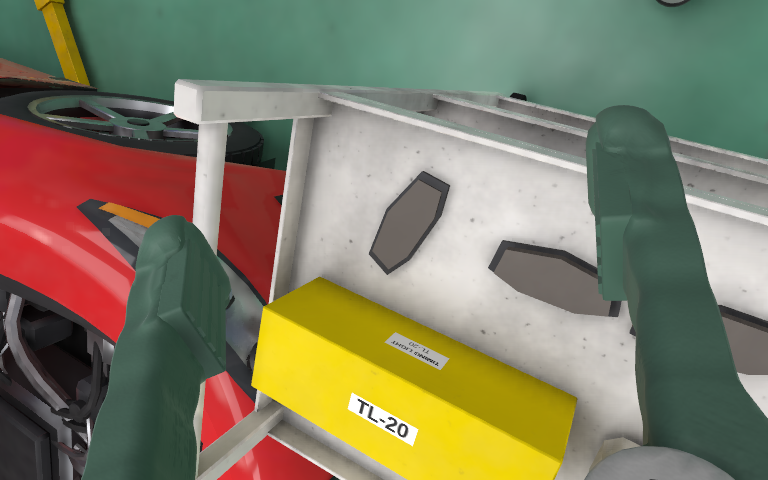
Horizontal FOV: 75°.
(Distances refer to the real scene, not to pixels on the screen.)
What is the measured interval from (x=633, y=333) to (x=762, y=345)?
89 mm

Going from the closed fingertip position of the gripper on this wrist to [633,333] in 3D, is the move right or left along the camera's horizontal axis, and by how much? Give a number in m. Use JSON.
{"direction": "right", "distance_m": 0.214}

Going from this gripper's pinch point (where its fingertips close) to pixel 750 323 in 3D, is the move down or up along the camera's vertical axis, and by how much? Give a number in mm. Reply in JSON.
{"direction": "down", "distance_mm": 73}

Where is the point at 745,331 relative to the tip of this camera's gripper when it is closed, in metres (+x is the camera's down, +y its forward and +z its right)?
(0.078, 0.248, 0.275)

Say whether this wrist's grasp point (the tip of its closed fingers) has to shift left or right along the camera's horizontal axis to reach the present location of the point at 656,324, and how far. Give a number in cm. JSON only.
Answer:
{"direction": "right", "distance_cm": 3.8}

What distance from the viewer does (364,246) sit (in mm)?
542

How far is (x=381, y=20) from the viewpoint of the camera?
4.382ft

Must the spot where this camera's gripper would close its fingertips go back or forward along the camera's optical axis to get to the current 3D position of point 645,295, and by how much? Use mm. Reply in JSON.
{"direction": "back", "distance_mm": 57}

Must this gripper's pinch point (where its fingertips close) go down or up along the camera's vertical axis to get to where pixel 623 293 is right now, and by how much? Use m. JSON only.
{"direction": "down", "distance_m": 0.019}

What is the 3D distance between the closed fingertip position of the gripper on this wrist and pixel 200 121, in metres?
0.283

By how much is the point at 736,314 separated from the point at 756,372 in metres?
0.046

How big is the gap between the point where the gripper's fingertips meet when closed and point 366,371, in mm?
344

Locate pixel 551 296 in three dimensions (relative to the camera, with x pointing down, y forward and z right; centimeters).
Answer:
(5.0, 44.5, 14.9)

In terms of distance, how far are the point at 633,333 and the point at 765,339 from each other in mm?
91

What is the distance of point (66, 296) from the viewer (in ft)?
2.880

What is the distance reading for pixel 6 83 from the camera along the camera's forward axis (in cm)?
146.3

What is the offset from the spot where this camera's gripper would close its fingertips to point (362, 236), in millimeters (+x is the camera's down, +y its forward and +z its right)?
(5, 405, -25)

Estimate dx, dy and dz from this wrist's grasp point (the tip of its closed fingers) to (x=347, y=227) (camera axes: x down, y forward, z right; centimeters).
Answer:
(-0.5, 41.1, -4.1)

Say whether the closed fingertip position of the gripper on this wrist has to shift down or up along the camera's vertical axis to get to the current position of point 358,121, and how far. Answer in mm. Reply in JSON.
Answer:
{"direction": "up", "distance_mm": 112}

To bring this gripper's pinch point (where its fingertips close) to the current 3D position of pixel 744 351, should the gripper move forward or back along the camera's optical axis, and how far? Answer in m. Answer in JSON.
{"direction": "forward", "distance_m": 0.251}
